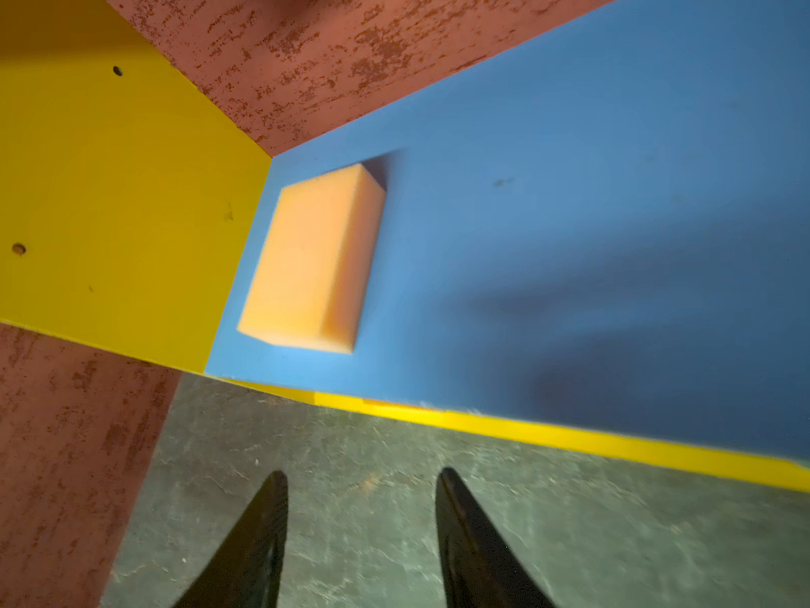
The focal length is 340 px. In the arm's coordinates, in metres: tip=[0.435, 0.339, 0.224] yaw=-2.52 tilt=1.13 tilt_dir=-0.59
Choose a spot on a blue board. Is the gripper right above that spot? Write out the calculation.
Blue board: pixel (610, 267)
Spot straight below the gripper: (527, 503)
Offset right in the image ≈ 0.081 m
Offset up in the image ≈ 0.071 m
Image right, in the arm's axes = (cos(yaw), sin(yaw)) = (cos(-2.52), sin(-2.52)) = (-0.813, -0.582)
Image up, in the arm's axes = (-sin(yaw), cos(yaw)) = (0.582, -0.813)
Move = offset right × image right + offset up × image up = 0.081 × (-0.813, -0.582) + 0.071 × (0.582, -0.813) = (-0.025, -0.105) m
Goal = tip + move = (0.435, 0.339) + (-0.025, -0.105) = (0.410, 0.234) m
Distance to move = √((-0.025)² + (-0.105)²) = 0.108 m
Lined up (within 0.02 m)? 0.108 ≥ 0.02, so no
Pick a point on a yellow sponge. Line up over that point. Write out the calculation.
Yellow sponge: pixel (302, 307)
Spot straight below the gripper: (527, 503)
Offset right in the image ≈ -0.053 m
Offset up in the image ≈ 0.084 m
Image right, in the arm's axes = (cos(yaw), sin(yaw)) = (cos(-2.52), sin(-2.52)) = (-0.813, -0.582)
Image up, in the arm's axes = (-sin(yaw), cos(yaw)) = (0.582, -0.813)
Move = offset right × image right + offset up × image up = -0.053 × (-0.813, -0.582) + 0.084 × (0.582, -0.813) = (0.092, -0.037) m
Goal = tip + move = (0.435, 0.339) + (0.092, -0.037) = (0.527, 0.302) m
Distance to move = √(0.092² + (-0.037)²) = 0.099 m
Lined up before the move (within 0.02 m)? 0.099 ≥ 0.02, so no
